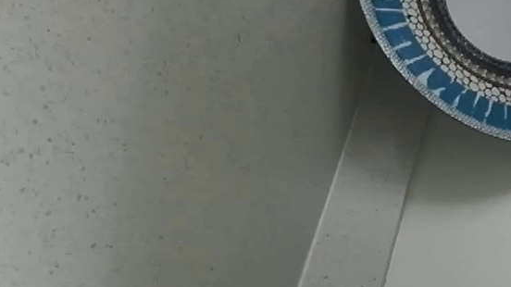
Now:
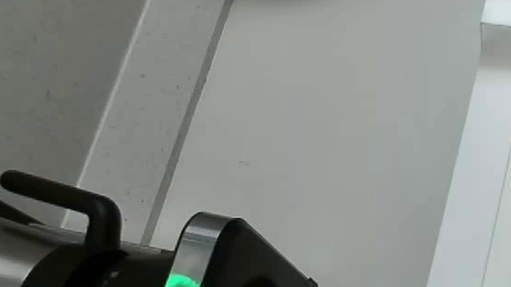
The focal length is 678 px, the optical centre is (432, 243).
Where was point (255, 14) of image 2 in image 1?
[430, 217]
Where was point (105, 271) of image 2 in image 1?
out of view
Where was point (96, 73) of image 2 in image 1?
[289, 277]
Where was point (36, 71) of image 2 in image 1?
[255, 281]
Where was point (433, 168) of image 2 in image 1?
out of view
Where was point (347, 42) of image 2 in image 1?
out of view
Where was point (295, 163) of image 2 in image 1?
out of view
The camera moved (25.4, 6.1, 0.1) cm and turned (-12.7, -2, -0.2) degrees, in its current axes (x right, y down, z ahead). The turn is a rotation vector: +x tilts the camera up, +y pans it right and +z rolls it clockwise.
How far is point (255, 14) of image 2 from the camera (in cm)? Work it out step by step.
Same point in image 1: (430, 217)
Lens distortion: small
Without the rotation = (430, 217) rotated by (12.7, 2, 0.2) degrees = (454, 63)
Shift in x = 454 − 255 = 199 px
Pixels from centre = 454 − 432 = 22 px
Depth = (focal length × move right − pixels from centre × move ahead) / shift = (678 × 25.4 − 22 × 0.1) / 199 = (17221.2 − 2.2) / 199 = 17219 / 199 = 86.5 cm
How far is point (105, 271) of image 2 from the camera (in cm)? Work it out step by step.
Same point in image 1: out of view, so can't triangulate
Estimated depth ≈ 53.0 cm
